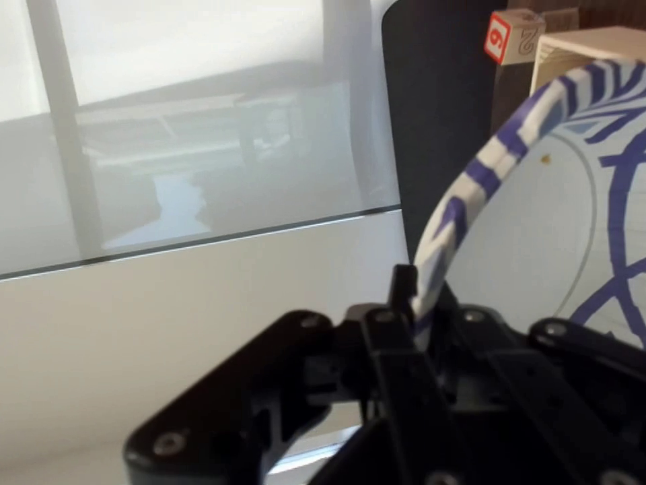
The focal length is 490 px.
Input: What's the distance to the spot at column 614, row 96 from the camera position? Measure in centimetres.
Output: about 16cm
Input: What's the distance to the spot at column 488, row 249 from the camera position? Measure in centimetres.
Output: about 20cm
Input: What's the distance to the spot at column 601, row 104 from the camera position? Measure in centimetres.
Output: about 17cm
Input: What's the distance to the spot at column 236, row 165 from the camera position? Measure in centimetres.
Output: about 117cm
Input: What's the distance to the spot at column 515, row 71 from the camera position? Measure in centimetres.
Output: about 47cm
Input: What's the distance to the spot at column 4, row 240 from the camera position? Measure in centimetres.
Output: about 107cm
